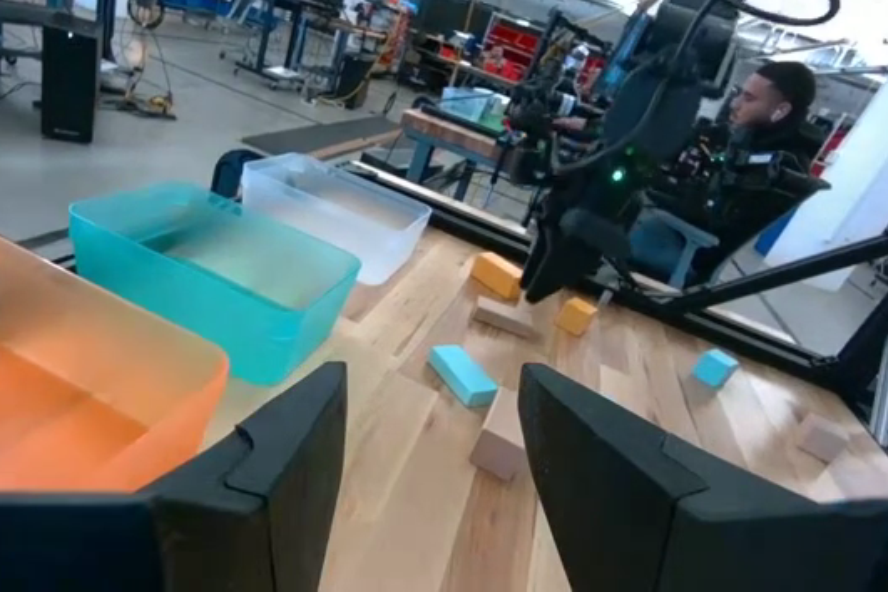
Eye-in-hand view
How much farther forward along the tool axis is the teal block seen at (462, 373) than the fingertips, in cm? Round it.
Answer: 29 cm.
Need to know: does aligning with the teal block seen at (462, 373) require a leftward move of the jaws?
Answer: No.
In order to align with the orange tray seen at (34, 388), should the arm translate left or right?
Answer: Left.
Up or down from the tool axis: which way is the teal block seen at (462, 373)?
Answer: Down.
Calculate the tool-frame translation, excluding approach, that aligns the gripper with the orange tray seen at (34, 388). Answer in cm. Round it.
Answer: 21 cm to the left and 10 cm down.
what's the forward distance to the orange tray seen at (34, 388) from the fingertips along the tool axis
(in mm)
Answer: 171 mm.
